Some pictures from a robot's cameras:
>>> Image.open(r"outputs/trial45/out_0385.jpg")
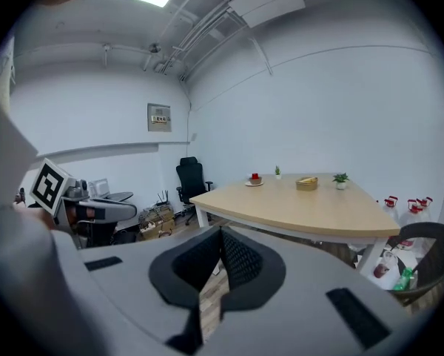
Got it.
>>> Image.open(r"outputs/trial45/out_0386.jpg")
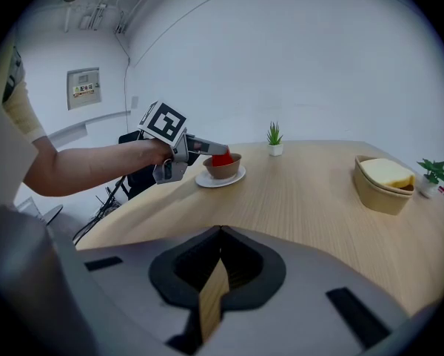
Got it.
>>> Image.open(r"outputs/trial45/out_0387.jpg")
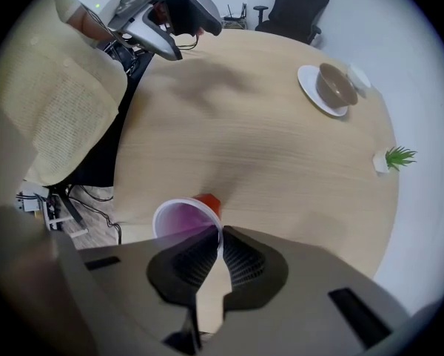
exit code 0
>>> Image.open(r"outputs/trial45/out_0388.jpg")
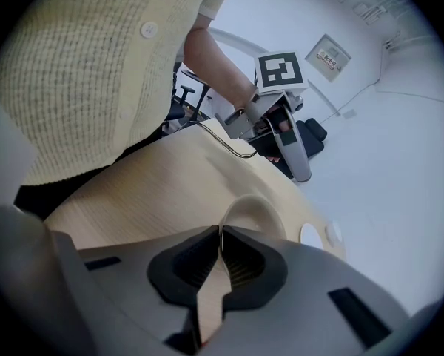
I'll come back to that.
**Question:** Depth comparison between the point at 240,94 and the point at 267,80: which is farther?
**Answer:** point at 240,94

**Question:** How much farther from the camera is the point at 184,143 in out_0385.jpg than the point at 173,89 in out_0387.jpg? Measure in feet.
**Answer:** 6.6

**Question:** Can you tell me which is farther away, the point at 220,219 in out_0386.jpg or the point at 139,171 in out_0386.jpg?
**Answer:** point at 139,171 in out_0386.jpg

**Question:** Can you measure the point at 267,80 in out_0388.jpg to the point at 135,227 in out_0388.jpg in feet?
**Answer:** 0.8

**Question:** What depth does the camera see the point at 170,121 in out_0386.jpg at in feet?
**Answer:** 0.6

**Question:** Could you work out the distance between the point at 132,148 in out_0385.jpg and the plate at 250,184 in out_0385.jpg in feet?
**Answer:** 6.4

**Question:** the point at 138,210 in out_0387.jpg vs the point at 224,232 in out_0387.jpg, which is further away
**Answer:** point at 138,210 in out_0387.jpg

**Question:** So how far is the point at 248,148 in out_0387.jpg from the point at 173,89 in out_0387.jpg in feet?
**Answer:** 0.7

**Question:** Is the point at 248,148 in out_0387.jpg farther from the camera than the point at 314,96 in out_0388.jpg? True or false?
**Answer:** false

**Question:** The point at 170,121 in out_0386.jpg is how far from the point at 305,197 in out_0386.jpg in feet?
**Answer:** 0.9

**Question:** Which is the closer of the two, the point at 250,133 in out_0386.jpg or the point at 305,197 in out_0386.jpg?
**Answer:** point at 305,197 in out_0386.jpg

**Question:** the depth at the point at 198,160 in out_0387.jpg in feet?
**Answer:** 0.6

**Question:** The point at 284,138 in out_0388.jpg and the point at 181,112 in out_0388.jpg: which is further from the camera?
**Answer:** point at 181,112 in out_0388.jpg

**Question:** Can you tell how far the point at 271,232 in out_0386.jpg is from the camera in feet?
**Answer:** 0.5

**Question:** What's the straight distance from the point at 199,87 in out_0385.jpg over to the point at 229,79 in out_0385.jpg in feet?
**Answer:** 2.7

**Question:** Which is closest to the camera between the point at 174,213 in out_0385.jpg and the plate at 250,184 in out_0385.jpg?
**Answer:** plate at 250,184 in out_0385.jpg

